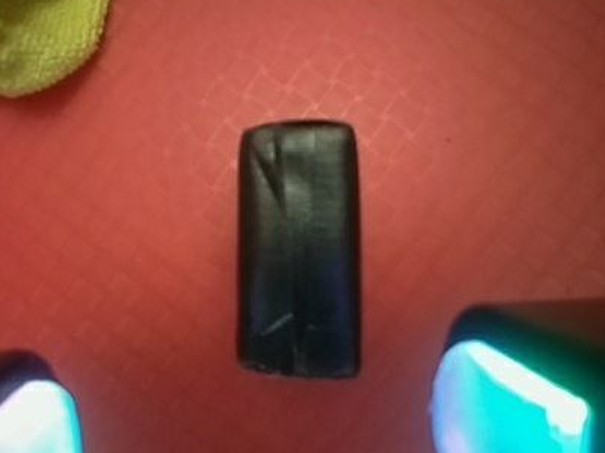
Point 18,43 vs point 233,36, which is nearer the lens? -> point 18,43
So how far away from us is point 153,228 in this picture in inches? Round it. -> 5
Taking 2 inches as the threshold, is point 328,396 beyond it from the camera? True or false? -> True.
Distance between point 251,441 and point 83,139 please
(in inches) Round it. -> 4
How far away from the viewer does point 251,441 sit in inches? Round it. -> 5
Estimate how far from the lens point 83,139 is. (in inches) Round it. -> 5
